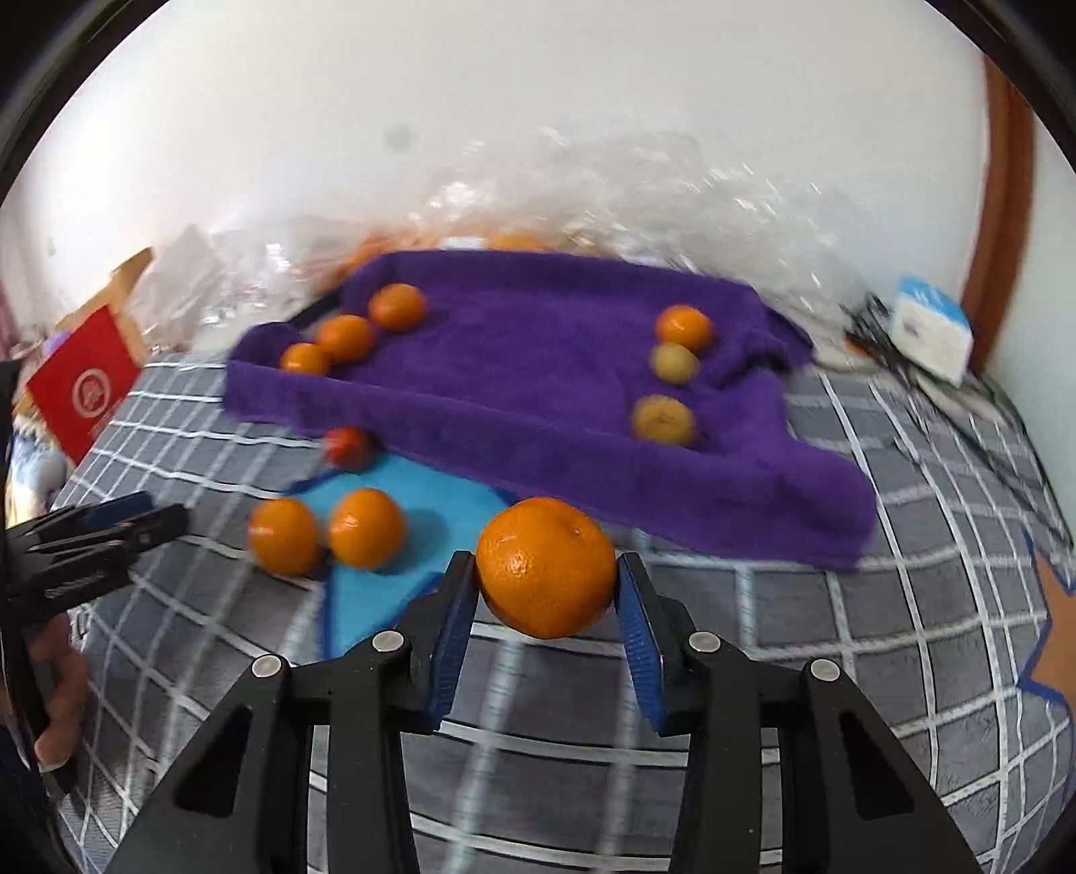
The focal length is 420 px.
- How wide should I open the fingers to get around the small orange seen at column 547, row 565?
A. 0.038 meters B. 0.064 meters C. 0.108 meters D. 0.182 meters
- A.
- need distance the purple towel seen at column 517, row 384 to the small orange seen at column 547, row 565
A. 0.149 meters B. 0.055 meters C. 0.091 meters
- A.
